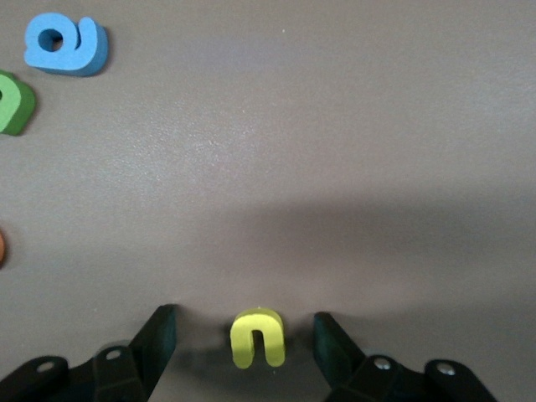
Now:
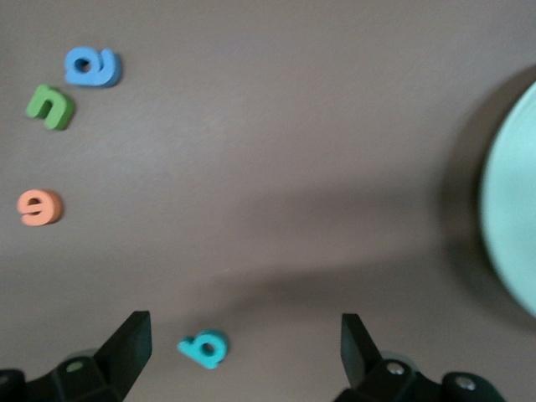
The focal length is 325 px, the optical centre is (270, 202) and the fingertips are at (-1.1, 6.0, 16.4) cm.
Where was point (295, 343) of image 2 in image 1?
out of view
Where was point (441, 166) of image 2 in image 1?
out of view
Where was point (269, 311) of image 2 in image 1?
out of view
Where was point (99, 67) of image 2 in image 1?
[74, 44]
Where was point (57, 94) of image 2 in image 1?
[11, 81]
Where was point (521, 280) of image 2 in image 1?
out of view
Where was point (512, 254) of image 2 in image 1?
out of view
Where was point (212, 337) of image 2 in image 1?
out of view
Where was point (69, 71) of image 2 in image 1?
[30, 47]
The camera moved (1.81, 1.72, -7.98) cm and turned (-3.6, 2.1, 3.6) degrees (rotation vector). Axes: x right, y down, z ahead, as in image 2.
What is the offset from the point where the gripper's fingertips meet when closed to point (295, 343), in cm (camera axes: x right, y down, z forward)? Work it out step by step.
In image 1: out of view, so can't triangulate
Estimated depth ~ 24.1 cm
Right of the camera ~ 1.9 cm
Down from the camera ~ 10.6 cm
Offset = (right, down, depth) - fingertips = (1.9, 10.6, 24.1) - (-1.1, 6.0, 16.4) = (3.0, 4.6, 7.7) cm
Between the fingers? no
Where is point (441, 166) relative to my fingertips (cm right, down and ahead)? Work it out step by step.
In image 1: out of view, so can't triangulate
Estimated depth ~ 22.1 cm
Right of the camera ~ 11.8 cm
Down from the camera ~ -2.5 cm
Offset = (right, down, depth) - fingertips = (11.8, -2.5, 22.1) - (-1.1, 6.0, 16.4) = (12.9, -8.5, 5.7) cm
Between the fingers? no
